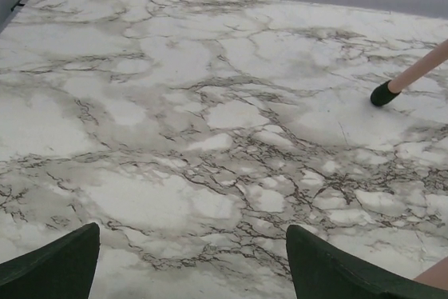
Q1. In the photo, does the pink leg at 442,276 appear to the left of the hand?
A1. Nope.

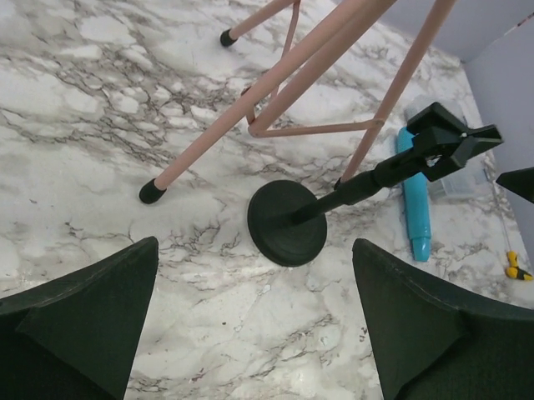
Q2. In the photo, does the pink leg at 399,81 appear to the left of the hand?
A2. Nope.

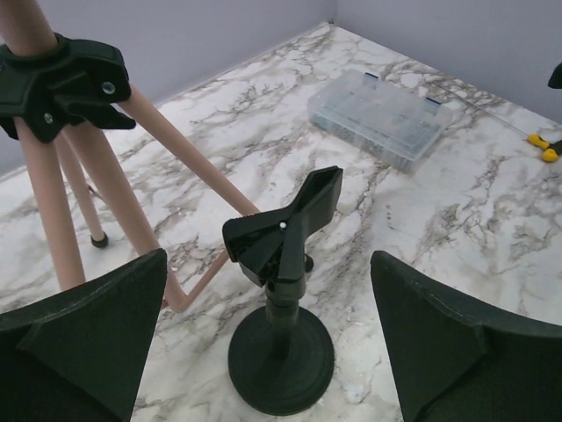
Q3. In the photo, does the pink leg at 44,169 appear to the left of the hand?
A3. Yep.

